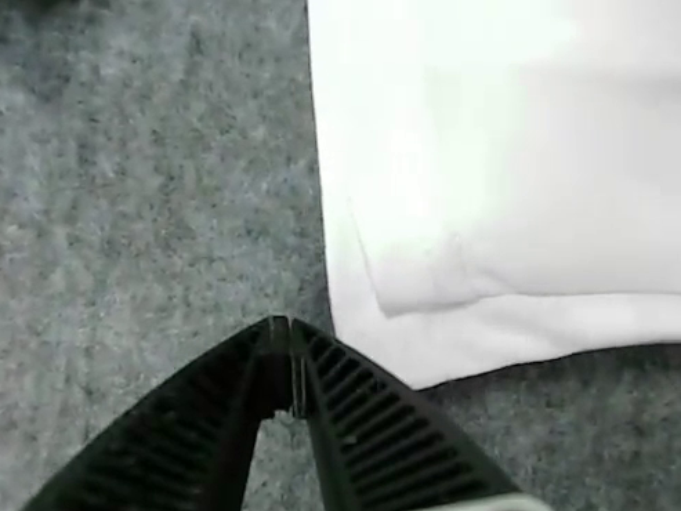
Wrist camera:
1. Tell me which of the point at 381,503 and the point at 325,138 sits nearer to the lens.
the point at 381,503
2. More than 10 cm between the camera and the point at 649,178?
yes
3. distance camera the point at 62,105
13.4 cm
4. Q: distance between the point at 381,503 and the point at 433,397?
5.5 cm
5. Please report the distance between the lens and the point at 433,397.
13.6 cm
